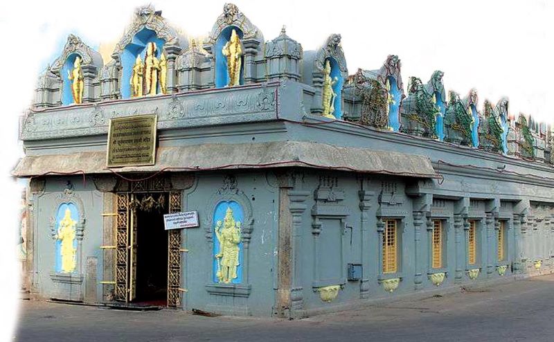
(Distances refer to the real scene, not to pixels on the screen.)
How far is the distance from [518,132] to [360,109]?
13086 millimetres

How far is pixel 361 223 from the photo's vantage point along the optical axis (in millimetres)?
17312

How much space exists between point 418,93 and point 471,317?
784 cm

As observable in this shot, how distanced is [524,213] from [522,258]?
169cm

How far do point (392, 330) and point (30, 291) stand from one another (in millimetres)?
9945

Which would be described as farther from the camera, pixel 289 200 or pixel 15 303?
pixel 289 200

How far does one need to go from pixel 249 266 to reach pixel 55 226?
5949mm

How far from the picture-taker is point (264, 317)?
14930 mm

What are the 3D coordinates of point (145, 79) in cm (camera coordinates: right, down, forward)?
(-312, -217, 1758)

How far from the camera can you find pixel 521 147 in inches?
1134

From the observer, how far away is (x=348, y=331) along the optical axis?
13.3m

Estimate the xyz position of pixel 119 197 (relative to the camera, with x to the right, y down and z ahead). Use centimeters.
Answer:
(-372, 63, 1755)

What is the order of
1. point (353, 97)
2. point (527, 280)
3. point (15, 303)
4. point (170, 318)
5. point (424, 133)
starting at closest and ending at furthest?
point (15, 303)
point (170, 318)
point (353, 97)
point (424, 133)
point (527, 280)

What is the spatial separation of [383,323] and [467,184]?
31.2 feet

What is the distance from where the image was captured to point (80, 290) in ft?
58.5

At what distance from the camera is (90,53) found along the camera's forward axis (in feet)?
60.2

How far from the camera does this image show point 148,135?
55.2 feet

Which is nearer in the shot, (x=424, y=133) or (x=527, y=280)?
(x=424, y=133)

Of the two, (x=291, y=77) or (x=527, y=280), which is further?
(x=527, y=280)

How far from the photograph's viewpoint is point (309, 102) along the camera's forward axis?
15.9m

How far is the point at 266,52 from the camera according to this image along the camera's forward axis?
1541 centimetres

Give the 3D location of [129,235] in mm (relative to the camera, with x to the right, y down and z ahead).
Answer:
(-3436, 1512, 17344)

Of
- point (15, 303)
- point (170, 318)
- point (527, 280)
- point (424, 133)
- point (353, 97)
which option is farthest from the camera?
point (527, 280)
